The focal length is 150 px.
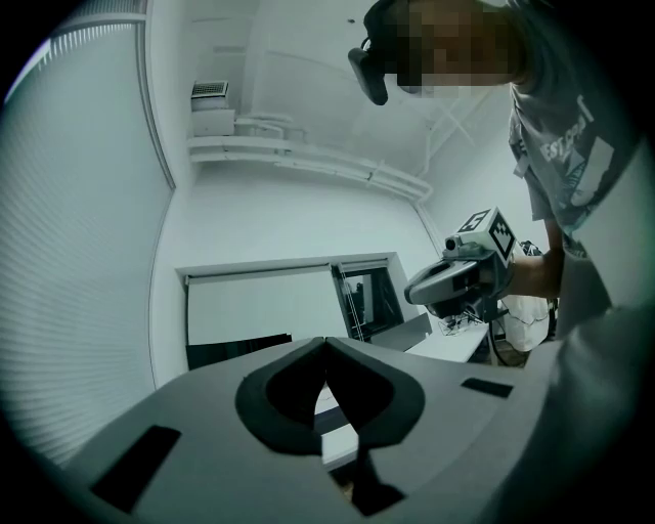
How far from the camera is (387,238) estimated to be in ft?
5.987

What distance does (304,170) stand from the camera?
1.862 meters

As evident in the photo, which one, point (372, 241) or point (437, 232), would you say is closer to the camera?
point (372, 241)

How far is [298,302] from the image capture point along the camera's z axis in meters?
1.265

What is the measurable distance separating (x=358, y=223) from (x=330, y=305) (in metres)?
0.996

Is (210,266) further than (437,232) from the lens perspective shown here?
No

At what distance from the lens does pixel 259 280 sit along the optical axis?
122.5 centimetres

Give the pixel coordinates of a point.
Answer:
(325, 344)

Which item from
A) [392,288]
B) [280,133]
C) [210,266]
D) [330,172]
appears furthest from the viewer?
[392,288]

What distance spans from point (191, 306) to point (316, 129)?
2.438m

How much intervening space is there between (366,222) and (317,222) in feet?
2.153

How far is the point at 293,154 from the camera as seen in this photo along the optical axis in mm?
1429

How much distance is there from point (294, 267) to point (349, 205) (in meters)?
1.066

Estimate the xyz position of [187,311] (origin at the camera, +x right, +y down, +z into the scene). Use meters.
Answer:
(-1.063, 0.375, 0.924)

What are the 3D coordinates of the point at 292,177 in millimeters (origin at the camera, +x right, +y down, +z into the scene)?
(-408, -1045, 1715)

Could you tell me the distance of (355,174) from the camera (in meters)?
1.760

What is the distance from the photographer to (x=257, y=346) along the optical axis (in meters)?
0.753

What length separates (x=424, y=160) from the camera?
214.8cm
